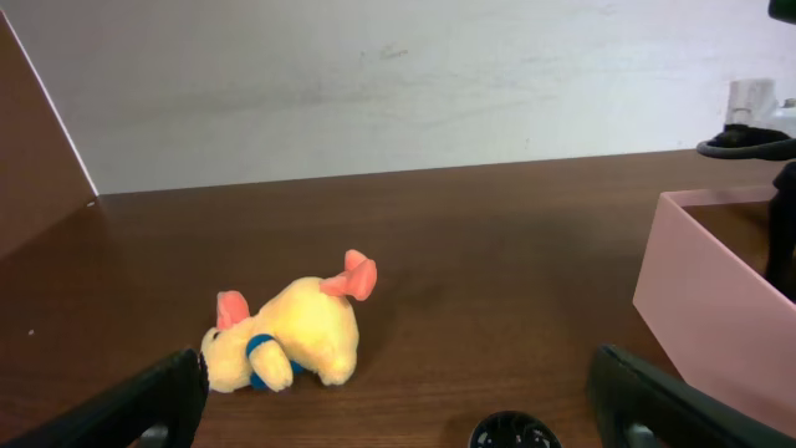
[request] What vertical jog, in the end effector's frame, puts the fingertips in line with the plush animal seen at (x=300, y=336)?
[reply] Down: 0.122 m.
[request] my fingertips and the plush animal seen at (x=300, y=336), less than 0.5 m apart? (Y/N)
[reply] Y.
